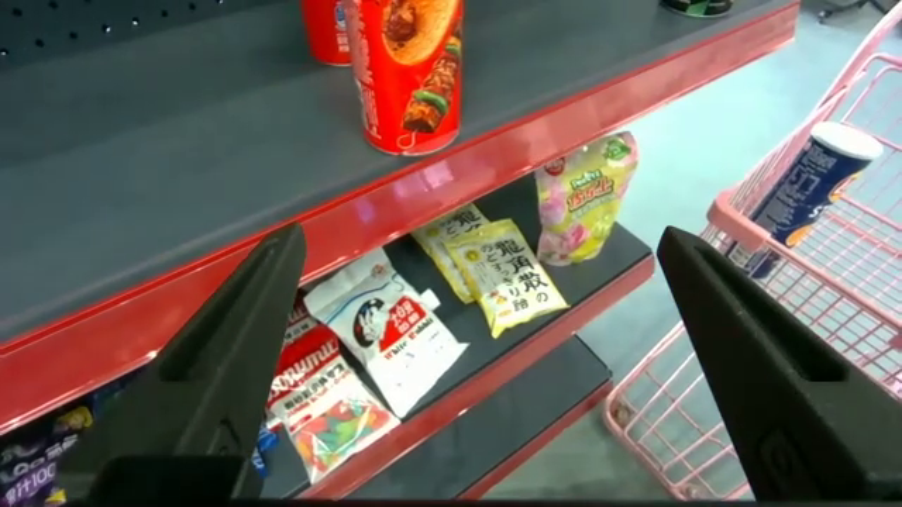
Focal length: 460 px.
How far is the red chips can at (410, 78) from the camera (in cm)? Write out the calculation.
Actual size ≈ 6.2 cm
Edges: (355, 78), (461, 78)
Size in the image = 461 - 355 = 106 px
Distance = focal length · actual size / size in the image = 460 · 6.2 / 106 = 26.9 cm
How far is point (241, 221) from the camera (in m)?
0.262
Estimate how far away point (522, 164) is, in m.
0.343
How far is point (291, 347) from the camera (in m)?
0.629
